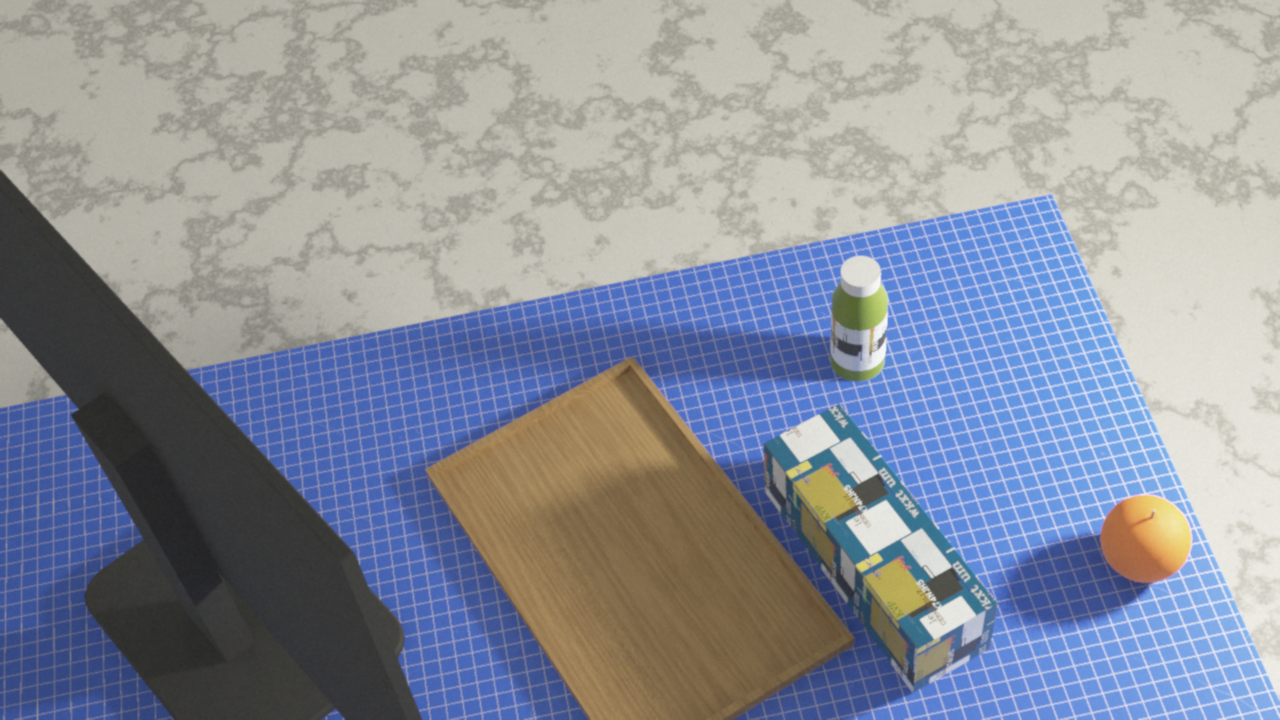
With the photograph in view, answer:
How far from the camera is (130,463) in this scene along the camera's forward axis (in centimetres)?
113.4

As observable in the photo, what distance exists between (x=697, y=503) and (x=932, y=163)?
1180 millimetres

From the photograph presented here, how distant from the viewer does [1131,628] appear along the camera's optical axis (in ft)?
4.314

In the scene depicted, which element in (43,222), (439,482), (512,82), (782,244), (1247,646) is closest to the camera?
(43,222)

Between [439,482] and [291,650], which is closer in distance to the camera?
[291,650]

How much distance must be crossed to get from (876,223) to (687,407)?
3.318 feet

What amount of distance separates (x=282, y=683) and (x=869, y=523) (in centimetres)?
44.6

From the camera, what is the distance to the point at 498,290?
238.9 centimetres

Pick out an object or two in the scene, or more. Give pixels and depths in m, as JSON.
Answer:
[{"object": "box", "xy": [879, 547], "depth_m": 1.290}, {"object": "tray", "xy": [637, 557], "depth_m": 1.378}]

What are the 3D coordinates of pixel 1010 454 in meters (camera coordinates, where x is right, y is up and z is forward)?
(0.289, -0.074, 1.410)

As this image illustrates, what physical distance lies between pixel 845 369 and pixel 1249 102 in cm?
128.2

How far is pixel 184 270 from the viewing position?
8.041 feet

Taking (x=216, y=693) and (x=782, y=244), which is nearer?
(x=216, y=693)

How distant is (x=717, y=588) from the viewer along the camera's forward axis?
135.7 centimetres

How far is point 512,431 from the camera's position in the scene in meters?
1.449

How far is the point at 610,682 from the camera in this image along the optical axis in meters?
1.318

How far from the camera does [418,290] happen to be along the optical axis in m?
2.399

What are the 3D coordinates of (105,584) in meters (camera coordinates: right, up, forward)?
(-0.412, -0.173, 1.392)
